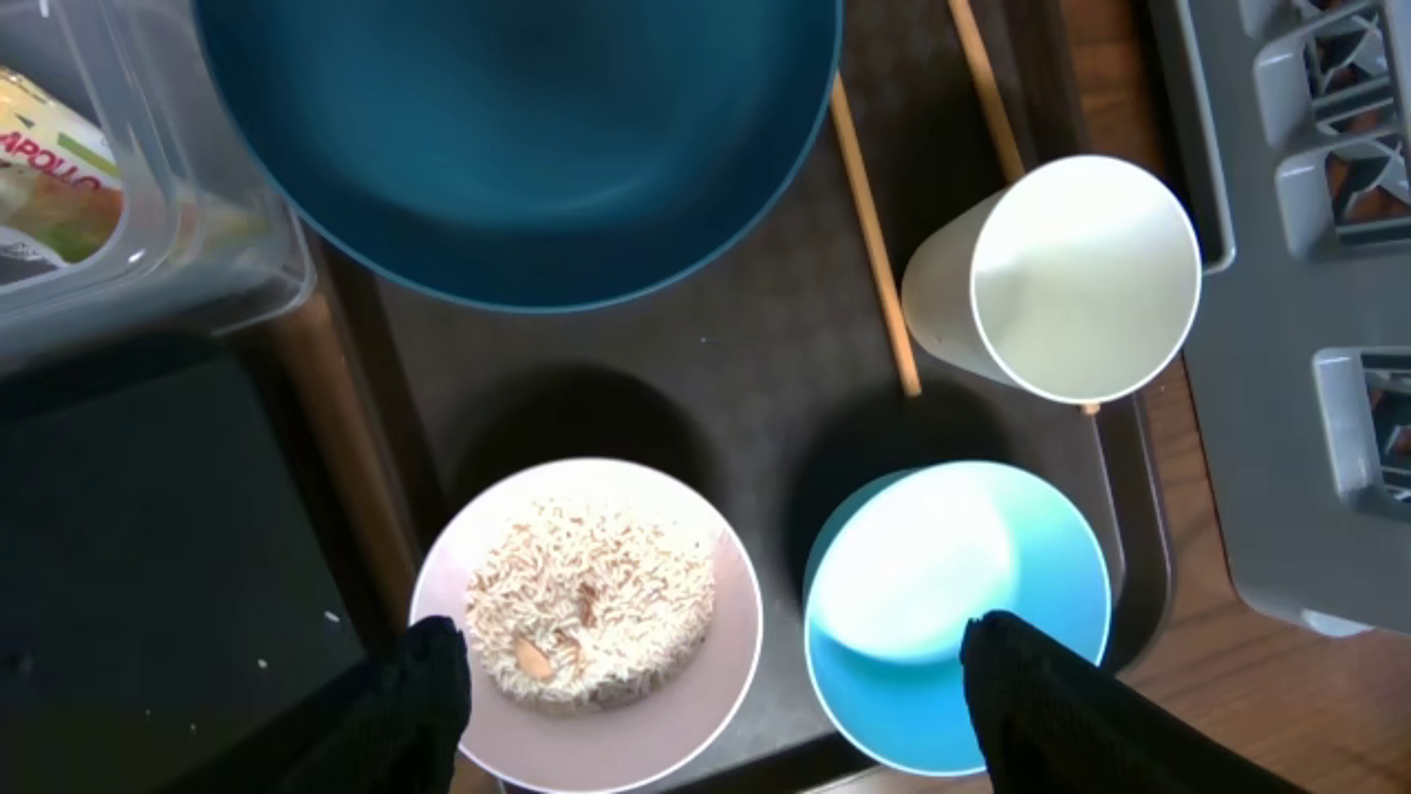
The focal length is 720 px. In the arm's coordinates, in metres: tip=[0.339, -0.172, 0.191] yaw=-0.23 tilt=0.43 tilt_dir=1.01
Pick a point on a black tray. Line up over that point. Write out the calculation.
Black tray: pixel (722, 382)
Going straight down, the gripper lands at: (642, 474)
Error right in the image ≈ 0.034 m
Error up in the image ≈ 0.030 m
Image right, in the arm's axes = (cos(yaw), sin(yaw)) = (cos(-0.23), sin(-0.23)) = (0.974, -0.228)
Image up, in the arm's axes = (-sin(yaw), cos(yaw)) = (0.228, 0.974)
Move = error right × image right + error up × image up = 0.034 × (0.974, -0.228) + 0.030 × (0.228, 0.974) = (0.040, 0.021) m
New position = tip + move = (0.339, -0.172) + (0.040, 0.021) = (0.379, -0.151) m
Distance to move = √(0.040² + 0.021²) = 0.045 m
Lined up to begin with (within 0.02 m)? 0.045 ≥ 0.02, so no
